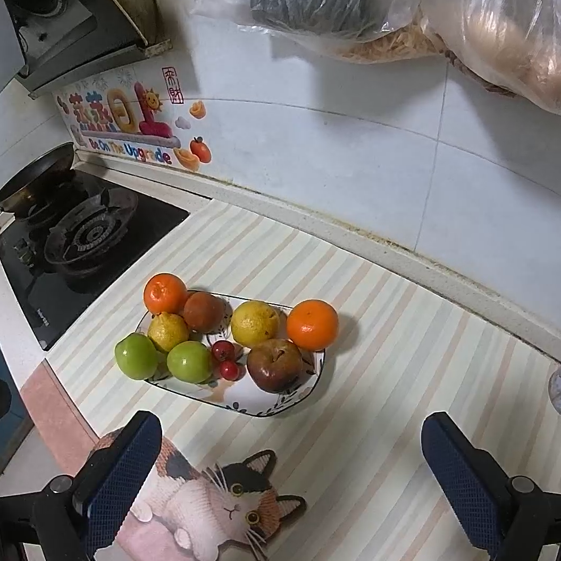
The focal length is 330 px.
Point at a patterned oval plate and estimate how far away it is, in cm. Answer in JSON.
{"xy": [240, 396], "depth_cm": 39.9}
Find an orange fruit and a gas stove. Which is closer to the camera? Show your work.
Orange fruit: pixel (314, 321), depth ≈ 37.3 cm
Gas stove: pixel (60, 254), depth ≈ 58.1 cm
Comparison: 37.3 < 58.1
Closer: orange fruit
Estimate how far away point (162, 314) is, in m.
0.412
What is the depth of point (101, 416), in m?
0.408
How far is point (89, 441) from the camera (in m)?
0.386
